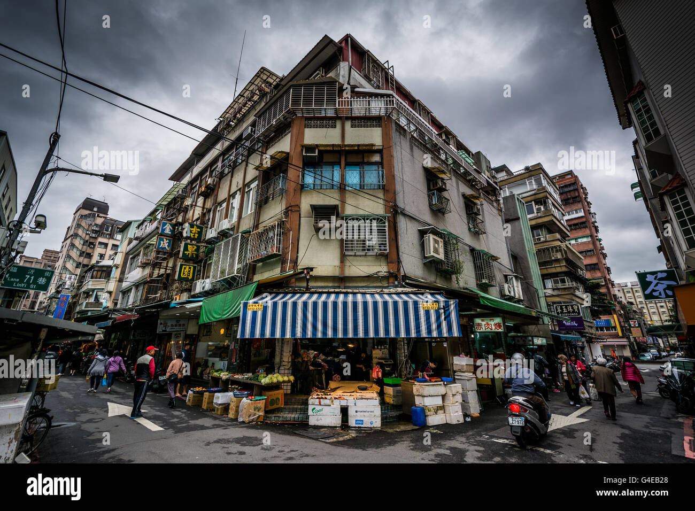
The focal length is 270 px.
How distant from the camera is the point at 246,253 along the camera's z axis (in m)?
13.6

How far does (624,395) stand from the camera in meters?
14.2

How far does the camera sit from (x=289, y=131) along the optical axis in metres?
14.0

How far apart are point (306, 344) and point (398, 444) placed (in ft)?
20.6

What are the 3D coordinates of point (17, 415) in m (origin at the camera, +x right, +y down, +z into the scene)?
(-5.02, 2.43, 4.16)

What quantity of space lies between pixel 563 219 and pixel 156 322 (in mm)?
44281

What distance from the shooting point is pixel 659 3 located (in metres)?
9.80

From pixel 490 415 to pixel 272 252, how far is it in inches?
402

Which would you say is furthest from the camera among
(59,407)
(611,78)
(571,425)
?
(611,78)

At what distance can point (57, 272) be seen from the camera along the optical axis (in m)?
63.4

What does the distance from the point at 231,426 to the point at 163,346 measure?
610 inches

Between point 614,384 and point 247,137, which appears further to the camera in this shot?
point 247,137

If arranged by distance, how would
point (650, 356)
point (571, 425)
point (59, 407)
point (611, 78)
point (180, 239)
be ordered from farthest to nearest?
1. point (650, 356)
2. point (180, 239)
3. point (611, 78)
4. point (59, 407)
5. point (571, 425)

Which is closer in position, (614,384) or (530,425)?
(530,425)

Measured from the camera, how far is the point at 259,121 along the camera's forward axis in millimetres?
16812

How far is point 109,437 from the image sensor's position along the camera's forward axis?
6434mm

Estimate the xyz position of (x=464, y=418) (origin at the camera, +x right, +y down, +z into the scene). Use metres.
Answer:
(3.81, 5.30, 8.90)

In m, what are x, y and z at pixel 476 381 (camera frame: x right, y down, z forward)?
(4.73, 4.63, 10.04)

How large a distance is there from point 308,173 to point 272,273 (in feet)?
16.0

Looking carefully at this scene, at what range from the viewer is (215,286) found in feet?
47.9

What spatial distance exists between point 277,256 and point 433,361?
26.8ft

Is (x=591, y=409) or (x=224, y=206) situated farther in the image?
(x=224, y=206)

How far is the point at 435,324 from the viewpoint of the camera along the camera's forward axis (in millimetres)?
9156
